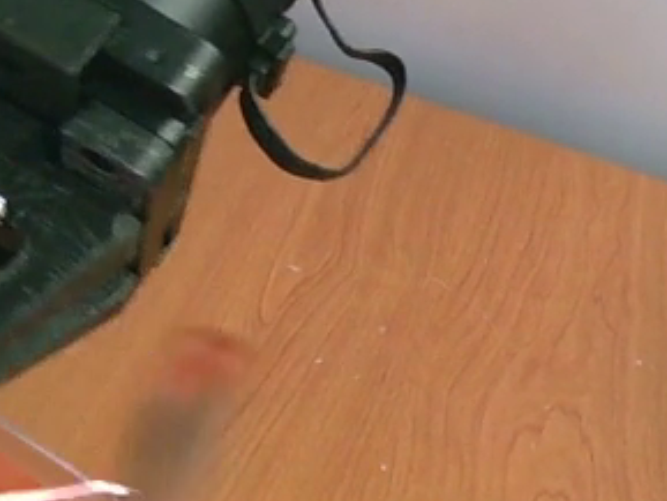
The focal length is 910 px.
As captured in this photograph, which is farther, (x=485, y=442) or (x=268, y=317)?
(x=268, y=317)

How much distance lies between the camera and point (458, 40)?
29.57 inches

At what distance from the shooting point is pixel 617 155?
0.768 metres

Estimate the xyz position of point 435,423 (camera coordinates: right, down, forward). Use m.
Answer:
(0.055, 0.093, 0.486)

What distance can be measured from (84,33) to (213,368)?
33.6 centimetres

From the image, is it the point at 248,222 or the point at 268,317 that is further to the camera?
the point at 248,222

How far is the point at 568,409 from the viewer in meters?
0.509

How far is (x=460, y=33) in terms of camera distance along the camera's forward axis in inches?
29.44

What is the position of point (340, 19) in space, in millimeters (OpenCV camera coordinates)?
(7, -197, 775)

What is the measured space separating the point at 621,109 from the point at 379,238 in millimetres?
283

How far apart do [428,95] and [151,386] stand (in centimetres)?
41.4

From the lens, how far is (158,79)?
0.555ft

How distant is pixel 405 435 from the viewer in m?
0.476

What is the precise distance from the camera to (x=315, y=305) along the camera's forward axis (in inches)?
21.13

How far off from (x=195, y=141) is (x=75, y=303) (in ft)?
0.136

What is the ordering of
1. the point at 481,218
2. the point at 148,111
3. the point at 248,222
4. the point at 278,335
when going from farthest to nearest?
the point at 481,218 > the point at 248,222 > the point at 278,335 > the point at 148,111

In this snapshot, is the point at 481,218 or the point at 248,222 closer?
the point at 248,222

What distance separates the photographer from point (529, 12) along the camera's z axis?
2.363ft

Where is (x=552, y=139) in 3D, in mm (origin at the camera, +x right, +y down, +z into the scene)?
(193, -97, 777)

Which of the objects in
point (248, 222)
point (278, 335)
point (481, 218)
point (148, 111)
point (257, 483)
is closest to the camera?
point (148, 111)

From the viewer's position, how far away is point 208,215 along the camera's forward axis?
582 millimetres

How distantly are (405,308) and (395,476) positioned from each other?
4.81 inches
